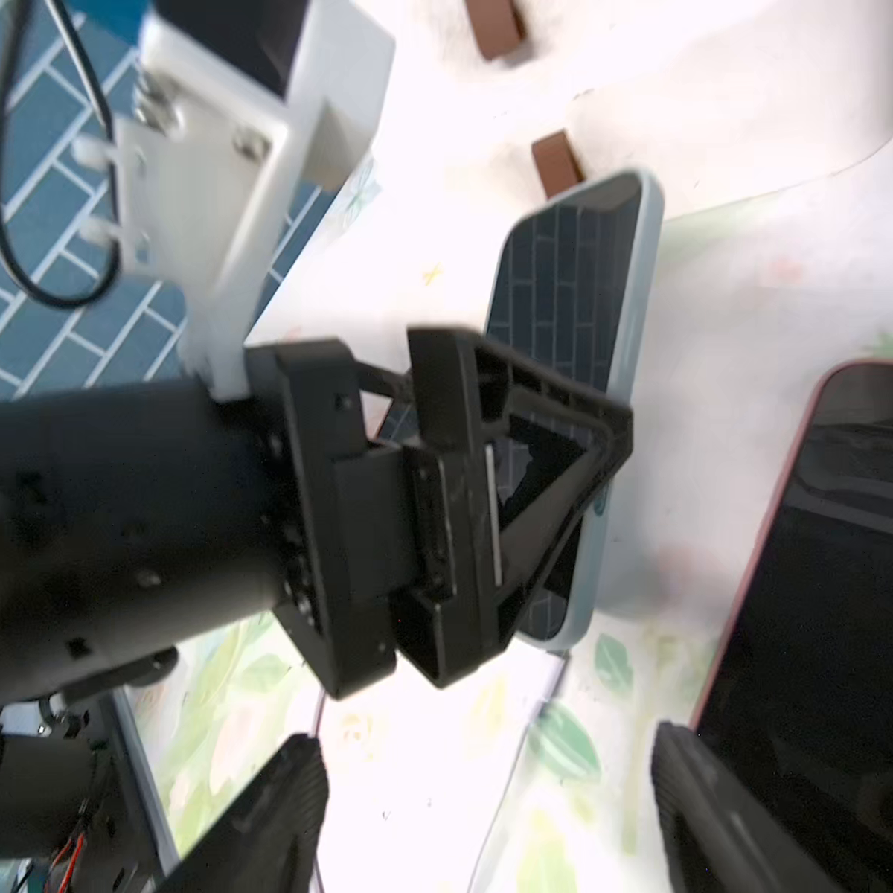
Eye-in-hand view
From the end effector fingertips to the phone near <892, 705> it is 0.12 metres.
